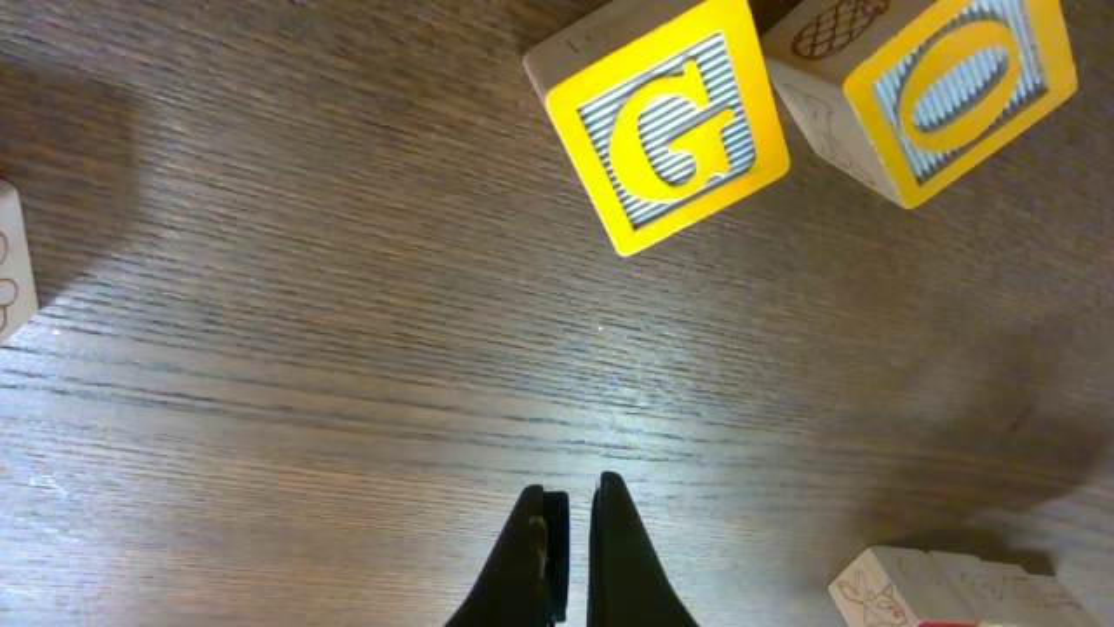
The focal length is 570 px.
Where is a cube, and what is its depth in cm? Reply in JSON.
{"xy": [648, 75], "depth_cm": 7.8}
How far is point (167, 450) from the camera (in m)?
0.142
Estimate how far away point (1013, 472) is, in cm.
20.2
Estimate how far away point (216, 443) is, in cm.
14.3
